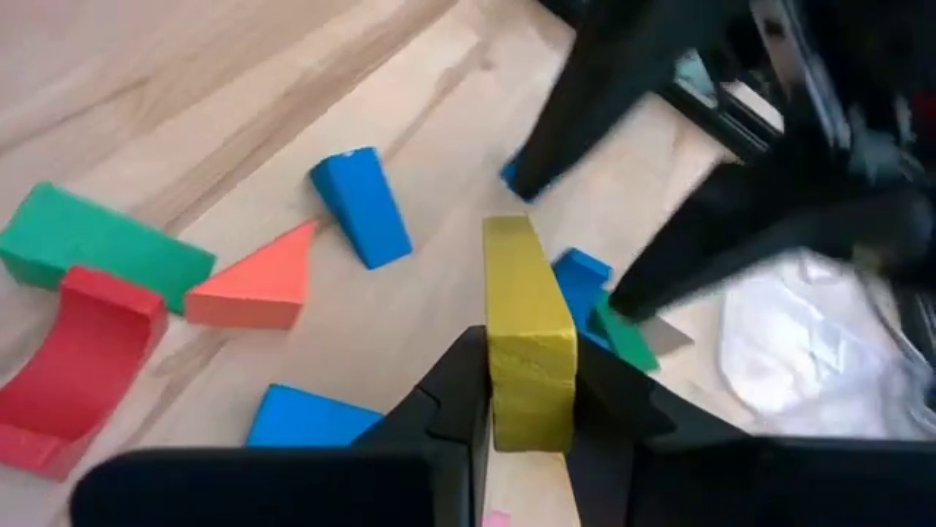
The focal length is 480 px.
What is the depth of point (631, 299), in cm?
13.7
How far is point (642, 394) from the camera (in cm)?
7.3
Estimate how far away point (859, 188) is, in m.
0.12
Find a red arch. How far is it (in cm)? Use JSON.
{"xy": [60, 397], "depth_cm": 15.3}
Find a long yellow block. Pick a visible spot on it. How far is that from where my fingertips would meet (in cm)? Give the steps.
Where the fingertips would meet: at (518, 345), depth ≈ 10.9 cm
Long yellow block: at (531, 327), depth ≈ 7.9 cm
Ahead = object depth − fingertip depth = 7.9 − 10.9 = -3.0 cm
Right of the fingertips ≈ -0.1 cm
Down from the fingertips ≈ -0.8 cm
Straight-line distance = √(ahead² + right² + down²) = √((-3.0)² + (-0.1)² + (-0.8)²) = 3.1 cm
